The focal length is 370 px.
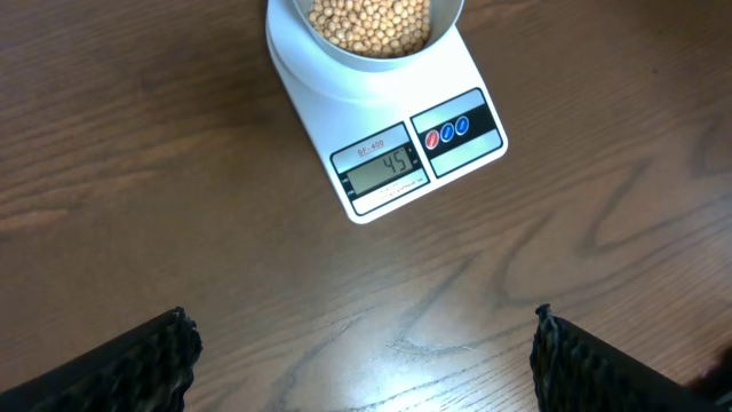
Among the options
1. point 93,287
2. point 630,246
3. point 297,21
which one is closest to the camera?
point 297,21

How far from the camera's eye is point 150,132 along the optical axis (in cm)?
30.2

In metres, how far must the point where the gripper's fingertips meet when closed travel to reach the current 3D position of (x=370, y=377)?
0.24

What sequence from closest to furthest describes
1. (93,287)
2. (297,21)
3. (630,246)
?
(297,21) → (93,287) → (630,246)

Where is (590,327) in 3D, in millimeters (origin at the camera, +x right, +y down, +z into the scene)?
(199, 110, 333)

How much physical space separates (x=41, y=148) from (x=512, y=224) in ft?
1.29

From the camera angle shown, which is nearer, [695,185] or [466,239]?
[466,239]

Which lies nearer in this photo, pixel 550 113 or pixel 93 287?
pixel 93 287

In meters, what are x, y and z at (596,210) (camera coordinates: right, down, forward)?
(0.210, 0.004, 0.342)

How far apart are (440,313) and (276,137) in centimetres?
20.4

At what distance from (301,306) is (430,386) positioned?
0.13 metres

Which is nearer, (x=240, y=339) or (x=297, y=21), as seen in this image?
(x=297, y=21)

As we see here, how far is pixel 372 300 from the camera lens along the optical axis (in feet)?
1.02

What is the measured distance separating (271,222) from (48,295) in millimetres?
178

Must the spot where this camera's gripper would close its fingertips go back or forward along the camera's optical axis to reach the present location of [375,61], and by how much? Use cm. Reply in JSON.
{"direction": "forward", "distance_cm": 14.3}

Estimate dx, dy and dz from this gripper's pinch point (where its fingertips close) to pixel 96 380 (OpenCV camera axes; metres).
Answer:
(-0.047, -0.003, -0.031)

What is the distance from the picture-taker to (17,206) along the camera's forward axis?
28.6cm

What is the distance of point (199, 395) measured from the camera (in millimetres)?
292

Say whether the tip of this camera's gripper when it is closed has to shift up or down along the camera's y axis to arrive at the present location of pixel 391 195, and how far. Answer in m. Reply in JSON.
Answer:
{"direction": "up", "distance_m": 0.042}

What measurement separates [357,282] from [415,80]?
0.17m

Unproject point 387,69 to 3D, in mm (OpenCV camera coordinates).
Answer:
(12, -94, 256)

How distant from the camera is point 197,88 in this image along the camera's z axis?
0.31 metres

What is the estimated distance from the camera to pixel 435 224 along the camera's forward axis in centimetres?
32.3

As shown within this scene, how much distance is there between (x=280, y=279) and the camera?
0.30 metres

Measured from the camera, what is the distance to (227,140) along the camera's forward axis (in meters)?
0.31

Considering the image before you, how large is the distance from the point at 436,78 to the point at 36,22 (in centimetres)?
32.8

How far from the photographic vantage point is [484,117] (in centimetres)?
31.4
